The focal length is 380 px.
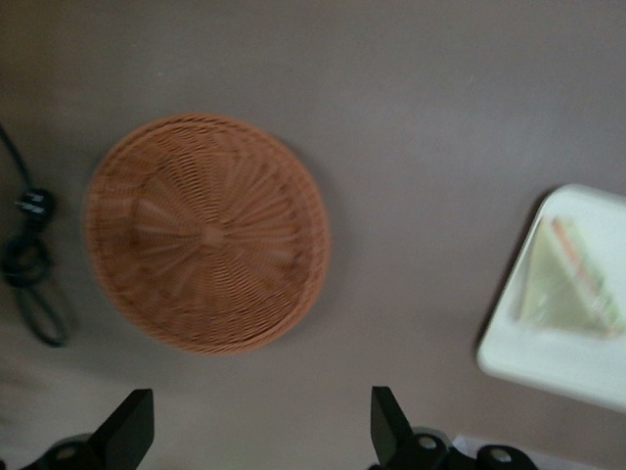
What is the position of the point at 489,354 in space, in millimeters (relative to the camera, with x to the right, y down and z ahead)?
(236, 156, 513)

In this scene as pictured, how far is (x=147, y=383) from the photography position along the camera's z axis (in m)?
0.538

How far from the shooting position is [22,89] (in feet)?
1.502

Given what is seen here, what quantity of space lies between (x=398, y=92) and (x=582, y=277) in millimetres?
338

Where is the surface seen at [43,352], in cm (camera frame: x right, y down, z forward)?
(-38.5, 15.8, 53.4)

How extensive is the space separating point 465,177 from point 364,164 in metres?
0.127

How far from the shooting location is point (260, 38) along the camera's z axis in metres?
0.442

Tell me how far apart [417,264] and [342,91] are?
23.6 centimetres

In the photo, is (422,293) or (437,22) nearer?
(437,22)

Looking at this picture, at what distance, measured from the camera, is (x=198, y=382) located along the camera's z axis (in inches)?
21.11

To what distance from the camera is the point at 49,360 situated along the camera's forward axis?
0.537m

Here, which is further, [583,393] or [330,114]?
[583,393]

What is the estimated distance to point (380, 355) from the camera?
522 mm

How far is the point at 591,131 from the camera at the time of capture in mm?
455

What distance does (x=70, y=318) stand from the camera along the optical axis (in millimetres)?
521

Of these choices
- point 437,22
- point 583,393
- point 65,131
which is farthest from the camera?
point 583,393

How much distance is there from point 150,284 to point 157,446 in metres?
0.264
